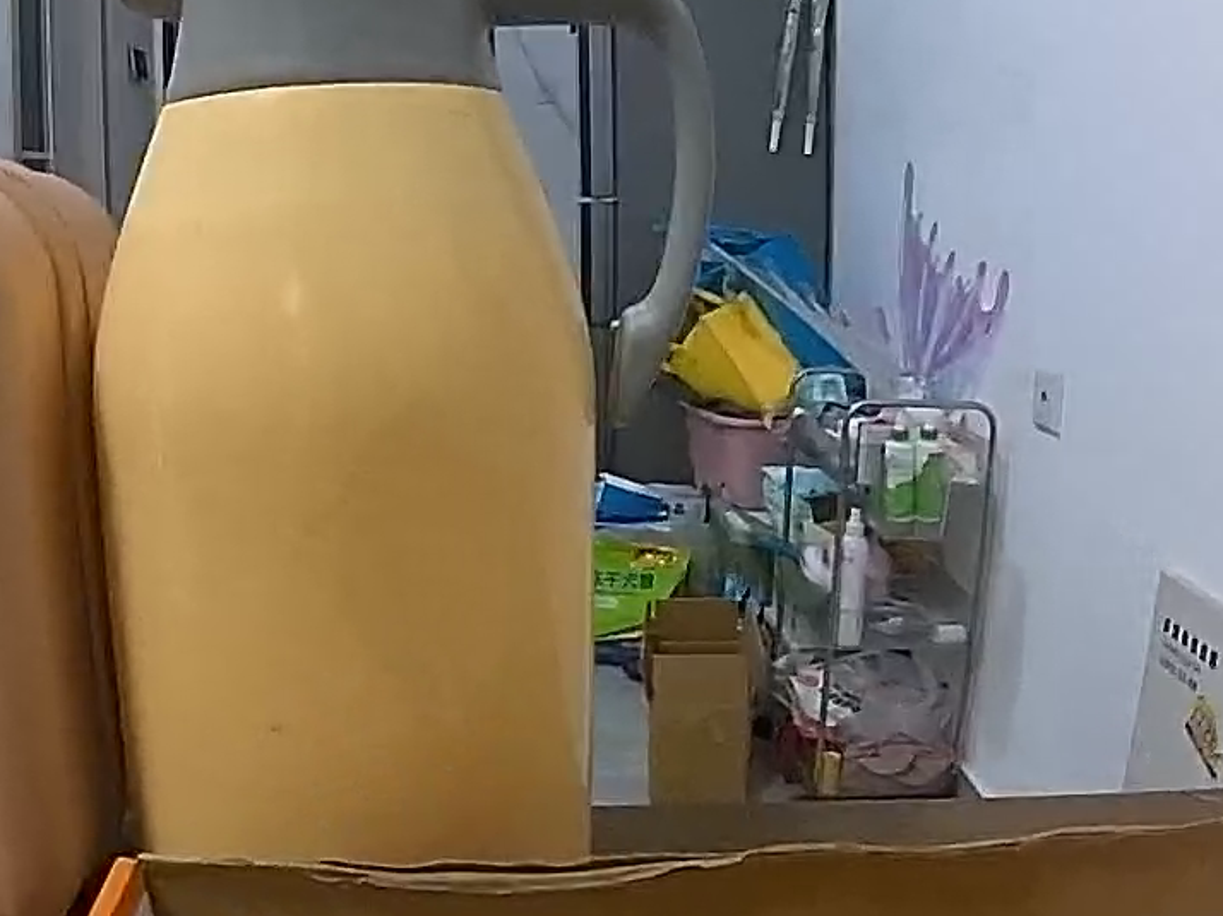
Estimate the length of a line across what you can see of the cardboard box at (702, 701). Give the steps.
Physical span ≈ 17.0 cm
Endpoints: (648, 701), (752, 701)
Span in the image = 752 - 648 = 104 px
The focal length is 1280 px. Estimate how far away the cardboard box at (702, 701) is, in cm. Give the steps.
Depth = focal length * physical span / span in the image = 1280 * 17.0 / 104 = 209.2 cm
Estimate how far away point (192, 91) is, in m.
0.303
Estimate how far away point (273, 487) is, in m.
0.307
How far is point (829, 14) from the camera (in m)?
2.504
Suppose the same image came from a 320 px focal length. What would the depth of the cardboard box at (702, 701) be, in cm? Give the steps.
Depth = focal length * physical span / span in the image = 320 * 17.0 / 104 = 52.3 cm
